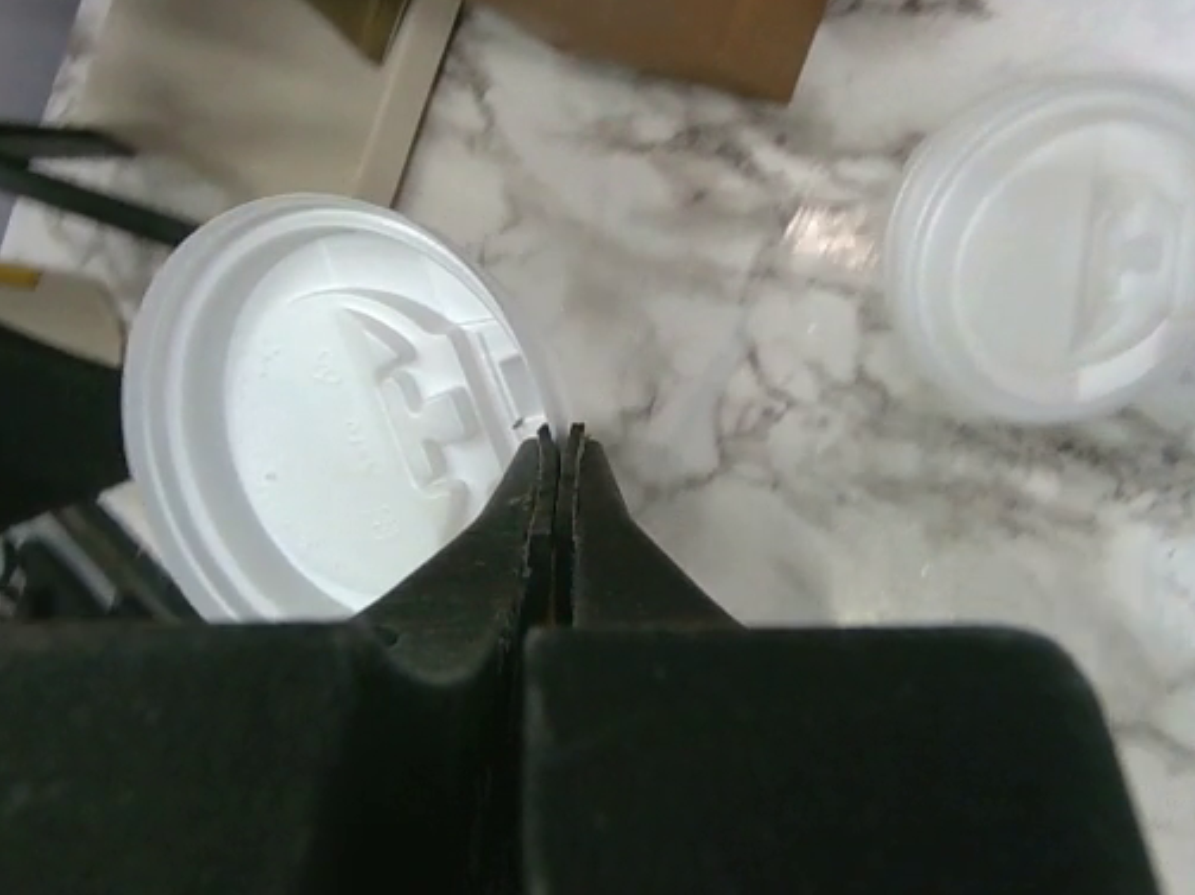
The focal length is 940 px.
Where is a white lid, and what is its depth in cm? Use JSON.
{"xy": [1070, 245], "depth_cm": 24.6}
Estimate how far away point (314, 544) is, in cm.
18.3
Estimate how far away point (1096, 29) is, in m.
0.282
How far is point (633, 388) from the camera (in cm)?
35.5
